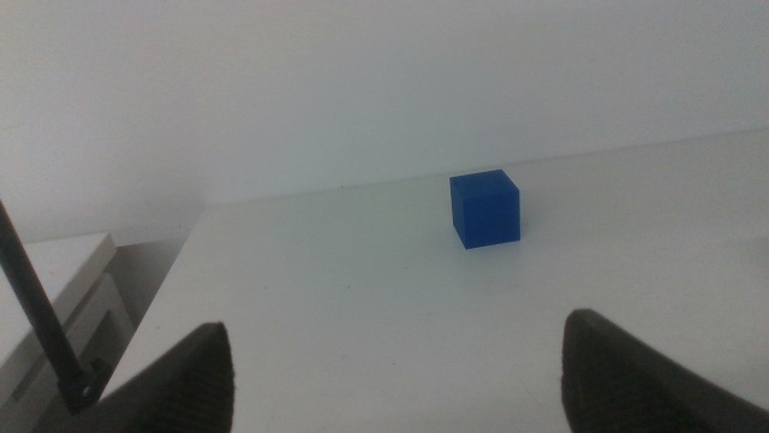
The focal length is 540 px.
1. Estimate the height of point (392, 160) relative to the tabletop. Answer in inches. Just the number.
1.1
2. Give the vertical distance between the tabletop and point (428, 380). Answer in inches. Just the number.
0.0
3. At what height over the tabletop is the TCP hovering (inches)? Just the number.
7.1
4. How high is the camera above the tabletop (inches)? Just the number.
10.2
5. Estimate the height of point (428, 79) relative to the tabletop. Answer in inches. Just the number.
4.5
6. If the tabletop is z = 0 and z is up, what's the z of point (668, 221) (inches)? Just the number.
0.0
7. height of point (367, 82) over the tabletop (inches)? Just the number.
4.8
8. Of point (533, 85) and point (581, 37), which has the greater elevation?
point (581, 37)
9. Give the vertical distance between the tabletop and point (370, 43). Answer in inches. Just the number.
6.4
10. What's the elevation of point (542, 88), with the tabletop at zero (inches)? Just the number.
3.4
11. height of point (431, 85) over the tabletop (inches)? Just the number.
4.3
